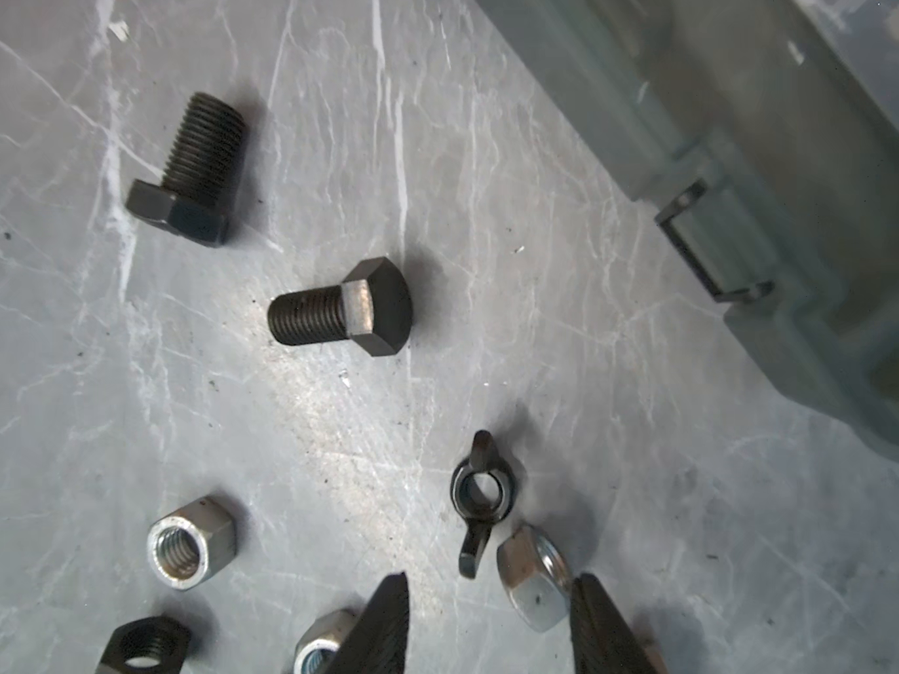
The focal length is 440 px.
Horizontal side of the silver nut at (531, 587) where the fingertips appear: left
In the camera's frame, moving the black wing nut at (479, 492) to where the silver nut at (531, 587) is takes 0.6 inches right, 0.7 inches down and 0.8 inches back.
